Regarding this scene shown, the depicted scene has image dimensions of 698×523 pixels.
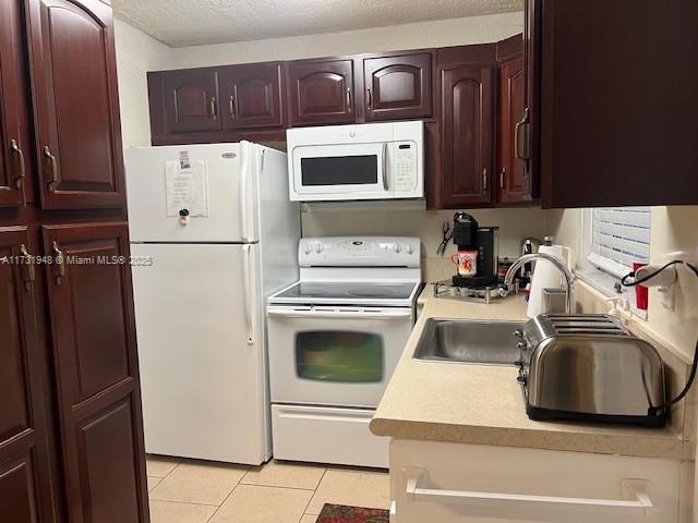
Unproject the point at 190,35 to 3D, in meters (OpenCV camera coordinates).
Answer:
(-0.97, -1.38, 3.16)

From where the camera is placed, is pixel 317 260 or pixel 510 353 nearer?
pixel 510 353

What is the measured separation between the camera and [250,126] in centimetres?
298

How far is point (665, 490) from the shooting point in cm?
108

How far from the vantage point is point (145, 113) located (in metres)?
3.09

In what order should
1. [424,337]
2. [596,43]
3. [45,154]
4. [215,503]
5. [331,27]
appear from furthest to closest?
[331,27]
[215,503]
[424,337]
[45,154]
[596,43]

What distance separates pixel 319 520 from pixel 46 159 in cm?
179

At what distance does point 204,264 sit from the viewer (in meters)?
2.64

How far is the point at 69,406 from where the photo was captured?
4.92 feet

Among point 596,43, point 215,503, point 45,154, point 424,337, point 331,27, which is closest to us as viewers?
point 596,43

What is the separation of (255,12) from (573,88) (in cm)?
239

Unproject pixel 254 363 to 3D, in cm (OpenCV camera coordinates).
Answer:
(-48, 52, 266)

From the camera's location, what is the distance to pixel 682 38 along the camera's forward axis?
0.86 meters

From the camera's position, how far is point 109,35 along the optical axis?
1.67 metres

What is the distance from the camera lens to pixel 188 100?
3035 mm

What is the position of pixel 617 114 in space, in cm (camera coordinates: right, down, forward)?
(45, -25, 88)

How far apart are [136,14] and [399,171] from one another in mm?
1659

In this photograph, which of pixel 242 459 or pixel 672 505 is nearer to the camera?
pixel 672 505

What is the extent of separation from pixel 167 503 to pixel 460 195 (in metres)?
2.14

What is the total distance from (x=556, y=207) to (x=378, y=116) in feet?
6.87

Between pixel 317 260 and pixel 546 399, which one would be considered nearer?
pixel 546 399

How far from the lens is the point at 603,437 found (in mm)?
1089

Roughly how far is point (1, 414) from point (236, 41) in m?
2.70
